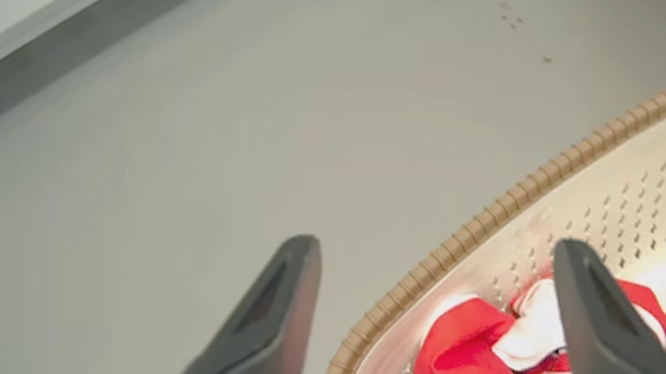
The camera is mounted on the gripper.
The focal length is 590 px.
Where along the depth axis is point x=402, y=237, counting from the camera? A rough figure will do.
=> approx. 47cm
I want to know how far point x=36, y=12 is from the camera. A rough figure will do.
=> approx. 62cm
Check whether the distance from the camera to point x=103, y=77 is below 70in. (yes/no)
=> yes
